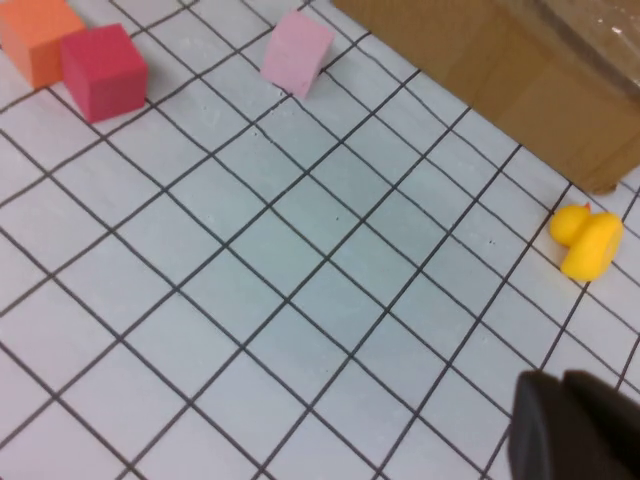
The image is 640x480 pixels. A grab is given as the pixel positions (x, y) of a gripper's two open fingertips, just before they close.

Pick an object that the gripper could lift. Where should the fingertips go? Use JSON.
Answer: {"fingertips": [[539, 239], [620, 255]]}

